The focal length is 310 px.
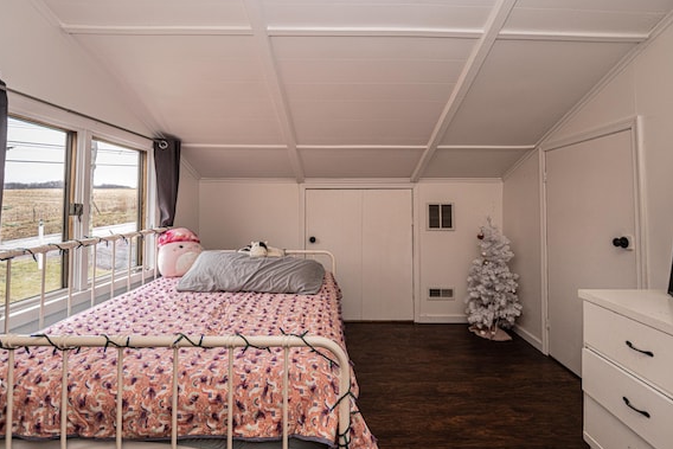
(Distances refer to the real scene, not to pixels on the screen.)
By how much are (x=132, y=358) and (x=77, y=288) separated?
129 centimetres

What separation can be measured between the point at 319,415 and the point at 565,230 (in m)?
2.53

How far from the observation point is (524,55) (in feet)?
6.46

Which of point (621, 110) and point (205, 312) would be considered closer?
point (205, 312)

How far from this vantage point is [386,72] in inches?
83.3

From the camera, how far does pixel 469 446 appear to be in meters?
1.57

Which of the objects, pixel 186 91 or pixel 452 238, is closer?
pixel 186 91

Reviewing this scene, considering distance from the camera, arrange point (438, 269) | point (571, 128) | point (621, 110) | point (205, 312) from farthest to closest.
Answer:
point (438, 269)
point (571, 128)
point (621, 110)
point (205, 312)

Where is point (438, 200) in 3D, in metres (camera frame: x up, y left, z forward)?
(0.26, -1.16, 3.58)

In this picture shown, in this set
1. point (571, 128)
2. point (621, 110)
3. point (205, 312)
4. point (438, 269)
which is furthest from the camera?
point (438, 269)

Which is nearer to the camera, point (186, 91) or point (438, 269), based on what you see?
point (186, 91)

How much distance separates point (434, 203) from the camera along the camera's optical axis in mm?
3579

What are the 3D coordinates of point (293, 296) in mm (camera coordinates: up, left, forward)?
(-483, 288, 2077)

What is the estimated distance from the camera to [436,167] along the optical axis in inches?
131

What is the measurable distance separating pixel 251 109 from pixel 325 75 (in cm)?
68

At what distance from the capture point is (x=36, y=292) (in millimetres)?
1796

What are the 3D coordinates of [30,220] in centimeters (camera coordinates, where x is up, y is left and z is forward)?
(2, 171, 175)

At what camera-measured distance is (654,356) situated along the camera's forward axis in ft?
3.89

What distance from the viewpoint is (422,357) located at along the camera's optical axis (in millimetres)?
2603

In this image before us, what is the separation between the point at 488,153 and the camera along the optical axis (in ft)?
10.1

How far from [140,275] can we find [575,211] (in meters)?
3.51

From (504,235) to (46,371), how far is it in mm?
3747

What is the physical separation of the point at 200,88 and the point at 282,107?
578 millimetres
